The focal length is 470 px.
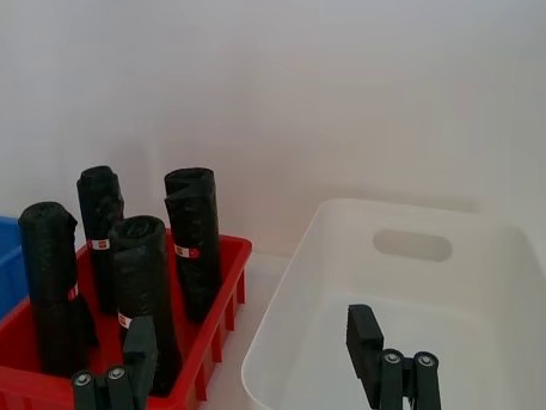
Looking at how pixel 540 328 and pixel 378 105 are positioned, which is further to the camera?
pixel 378 105

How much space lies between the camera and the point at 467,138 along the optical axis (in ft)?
1.66

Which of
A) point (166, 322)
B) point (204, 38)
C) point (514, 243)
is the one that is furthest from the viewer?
point (204, 38)

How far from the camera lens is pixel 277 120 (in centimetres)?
54.8

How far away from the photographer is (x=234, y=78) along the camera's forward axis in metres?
0.54

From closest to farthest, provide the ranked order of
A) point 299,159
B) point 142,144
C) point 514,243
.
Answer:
point 514,243
point 299,159
point 142,144

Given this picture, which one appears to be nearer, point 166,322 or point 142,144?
point 166,322

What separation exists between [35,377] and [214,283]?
0.18 m

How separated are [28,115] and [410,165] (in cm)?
50.6

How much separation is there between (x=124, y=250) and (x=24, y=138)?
420mm

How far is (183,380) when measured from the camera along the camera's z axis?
33.5 cm

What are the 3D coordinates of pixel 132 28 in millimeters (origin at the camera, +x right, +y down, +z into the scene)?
(-168, -211, 539)

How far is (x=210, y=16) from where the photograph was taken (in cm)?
51.3

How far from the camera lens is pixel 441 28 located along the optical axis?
465mm

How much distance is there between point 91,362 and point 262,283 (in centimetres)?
21.1

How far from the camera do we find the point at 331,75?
511mm

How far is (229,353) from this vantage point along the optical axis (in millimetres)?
459

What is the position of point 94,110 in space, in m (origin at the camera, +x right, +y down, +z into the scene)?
(-0.234, -0.124, 0.598)

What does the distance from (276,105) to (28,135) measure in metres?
0.36

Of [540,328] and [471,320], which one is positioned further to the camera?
[471,320]

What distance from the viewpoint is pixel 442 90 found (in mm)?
490

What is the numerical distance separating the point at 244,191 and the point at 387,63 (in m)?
0.23

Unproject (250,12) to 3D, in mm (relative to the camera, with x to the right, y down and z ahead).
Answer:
(-25, -210, 501)
